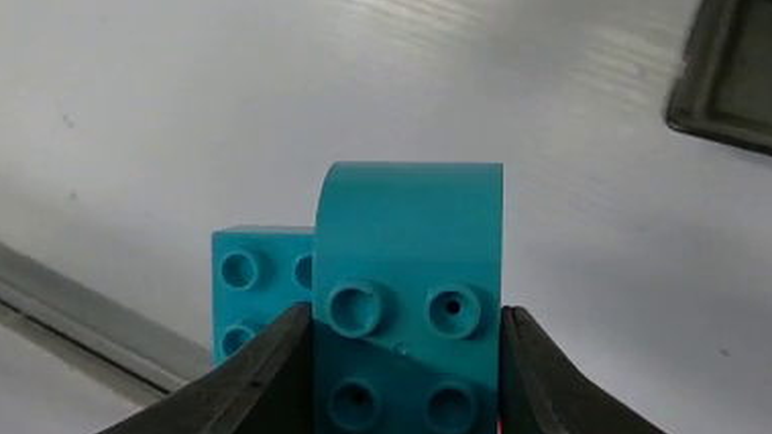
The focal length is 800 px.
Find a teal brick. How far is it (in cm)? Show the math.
Position in the image: (406, 329)
Endpoints: (315, 326), (498, 331)
Apparent size = sqrt((498 - 315)^2 + (331 - 326)^2) = 183 px
True size ≈ 3.0 cm
Depth = focal length * true size / apparent size = 800 * 3.0 / 183 = 13.1 cm
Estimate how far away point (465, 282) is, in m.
0.130
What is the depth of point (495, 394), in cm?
13.1
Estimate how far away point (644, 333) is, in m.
0.328
